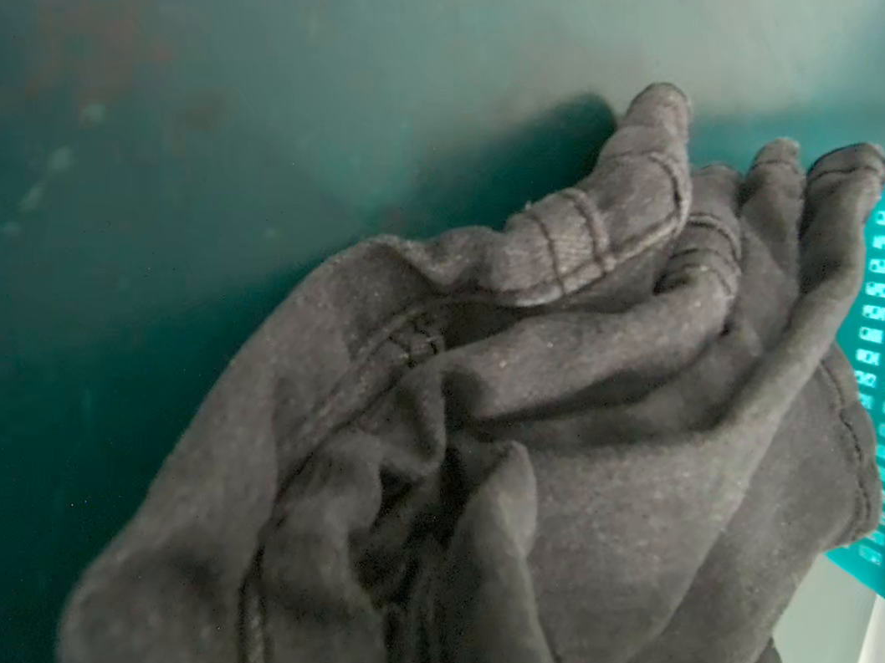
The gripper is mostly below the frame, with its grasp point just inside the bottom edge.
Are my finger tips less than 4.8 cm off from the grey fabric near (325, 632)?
yes
